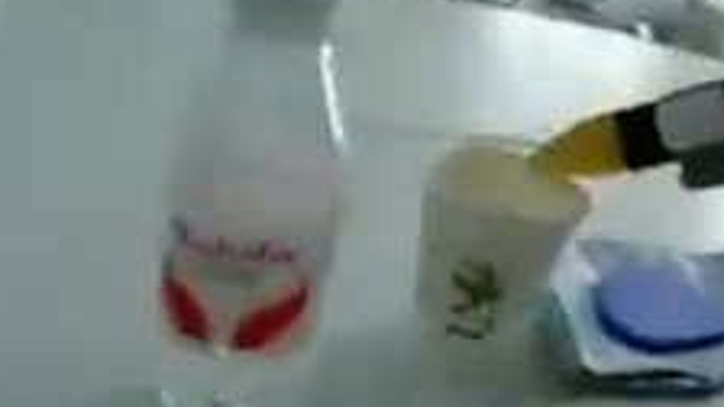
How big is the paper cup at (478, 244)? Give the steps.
Physical size ≈ 8.1 cm
Opposite edges: (434, 323), (526, 160)
Size in pixels = √((526 − 434)² + (323 − 160)²) = 187 px
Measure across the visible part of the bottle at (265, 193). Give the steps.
Physical size ≈ 4.8 cm
Opposite edges: (171, 181), (341, 203)
Size in pixels = √((341 − 171)² + (203 − 181)²) = 171 px
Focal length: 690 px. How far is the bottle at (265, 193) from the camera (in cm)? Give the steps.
Distance from the camera = focal length × physical size / size in pixels = 690 × 4.8 / 171 = 19.4 cm
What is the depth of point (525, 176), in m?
0.287
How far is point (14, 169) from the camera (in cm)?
37.8
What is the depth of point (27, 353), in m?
0.258
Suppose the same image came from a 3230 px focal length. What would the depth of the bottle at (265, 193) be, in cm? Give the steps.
Distance from the camera = focal length × physical size / size in pixels = 3230 × 4.8 / 171 = 90.7 cm
